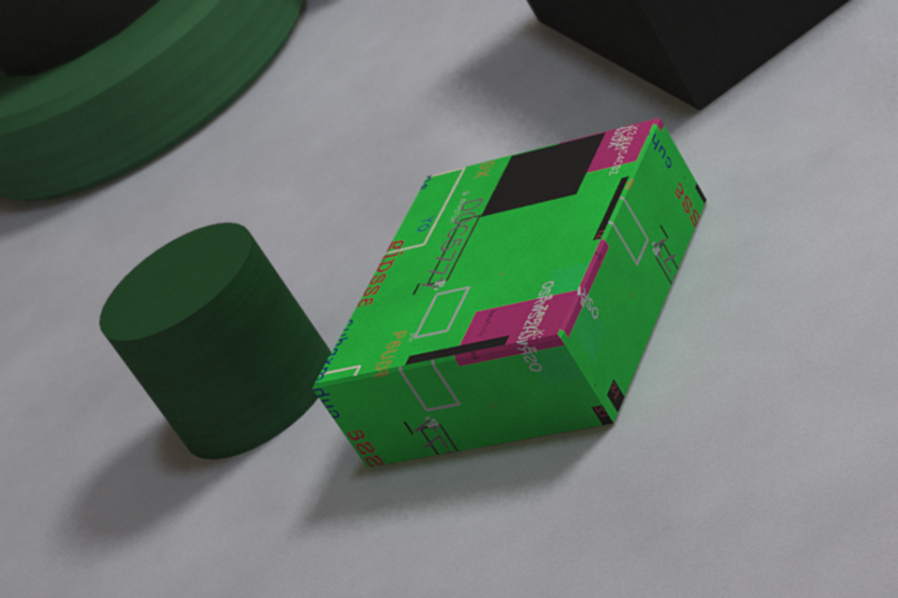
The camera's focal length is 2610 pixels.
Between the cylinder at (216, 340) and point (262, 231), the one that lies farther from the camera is point (262, 231).
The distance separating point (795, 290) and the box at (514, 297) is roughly 6.6 centimeters.
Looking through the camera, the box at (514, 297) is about 61.6 centimeters away.
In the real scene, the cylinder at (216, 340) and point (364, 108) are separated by 16.7 centimeters, point to point.
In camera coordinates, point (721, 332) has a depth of 61.4 centimeters.
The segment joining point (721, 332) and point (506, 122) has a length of 16.1 centimeters.
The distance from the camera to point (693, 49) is 69.5 centimeters.
